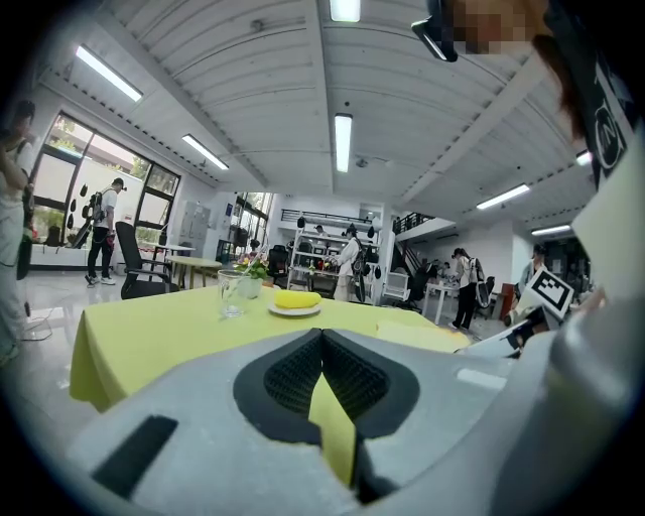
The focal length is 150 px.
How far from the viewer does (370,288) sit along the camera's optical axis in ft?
12.043

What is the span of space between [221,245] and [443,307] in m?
7.144

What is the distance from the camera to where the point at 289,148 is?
8.093 ft

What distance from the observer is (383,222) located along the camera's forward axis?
3662mm

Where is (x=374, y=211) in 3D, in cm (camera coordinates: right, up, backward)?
(175.5, 143.9, -474.3)

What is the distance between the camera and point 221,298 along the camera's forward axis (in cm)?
30.8

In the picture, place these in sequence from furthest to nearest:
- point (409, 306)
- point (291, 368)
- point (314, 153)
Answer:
point (409, 306)
point (314, 153)
point (291, 368)

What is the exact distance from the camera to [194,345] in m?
0.177

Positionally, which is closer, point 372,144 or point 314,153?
point 372,144

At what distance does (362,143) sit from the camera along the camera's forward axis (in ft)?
6.920

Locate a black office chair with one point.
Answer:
(137,267)

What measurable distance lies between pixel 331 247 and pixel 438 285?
8.437 feet

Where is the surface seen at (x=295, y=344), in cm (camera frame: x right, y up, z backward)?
(-1.4, -5.0, -7.8)

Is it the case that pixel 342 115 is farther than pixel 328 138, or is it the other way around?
pixel 328 138

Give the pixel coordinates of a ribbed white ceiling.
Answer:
[252,91]

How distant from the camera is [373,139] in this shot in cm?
196.2

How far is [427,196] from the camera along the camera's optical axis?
10.450 feet

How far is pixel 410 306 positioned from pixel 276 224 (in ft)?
15.215

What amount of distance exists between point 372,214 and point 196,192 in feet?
17.492
